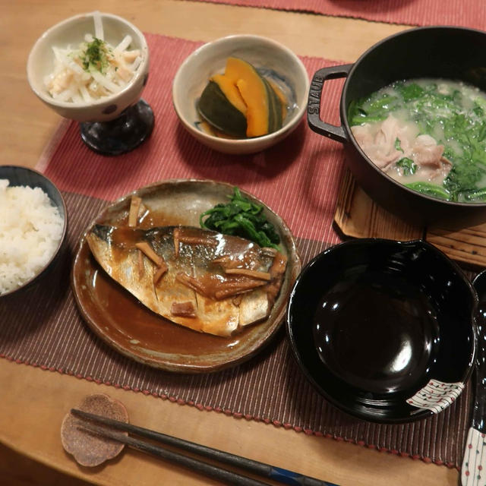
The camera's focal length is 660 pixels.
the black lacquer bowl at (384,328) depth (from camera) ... 544 millimetres.
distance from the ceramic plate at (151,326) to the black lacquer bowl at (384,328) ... 199 millimetres.
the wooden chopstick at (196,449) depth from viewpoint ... 520 millimetres.
